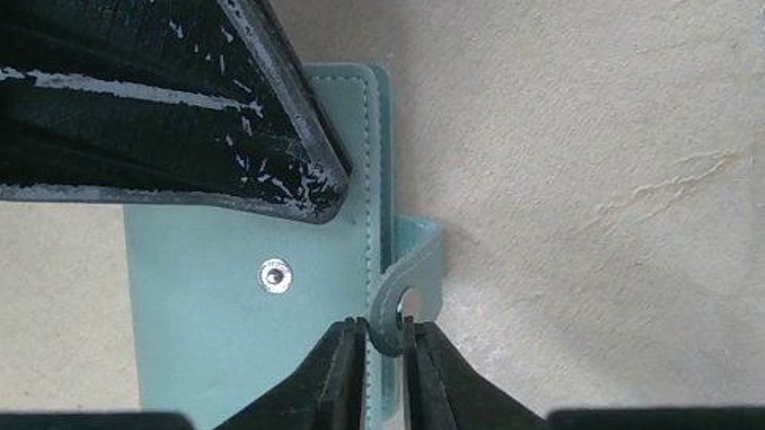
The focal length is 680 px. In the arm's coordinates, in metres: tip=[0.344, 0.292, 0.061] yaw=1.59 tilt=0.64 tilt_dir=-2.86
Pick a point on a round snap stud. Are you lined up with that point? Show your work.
Round snap stud: pixel (274, 275)
Where the gripper would land if lowered vertically: (387, 340)
Offset right in the picture ≈ -0.032 m
Offset up in the picture ≈ 0.010 m
Picture right, in the arm's axes = (cos(yaw), sin(yaw)) = (cos(1.59), sin(1.59)) = (-0.019, 1.000)
Picture up, in the arm's axes = (-sin(yaw), cos(yaw)) = (-1.000, -0.019)
Move = offset right · picture right + offset up · picture up = -0.032 · (-0.019, 1.000) + 0.010 · (-1.000, -0.019) = (-0.009, -0.032) m
New position = tip + move = (0.344, 0.292) + (-0.009, -0.032) = (0.335, 0.260) m
Length of the move = √((-0.009)² + (-0.032)²) = 0.033 m
Lined up (within 0.02 m)? 0.033 ≥ 0.02, so no
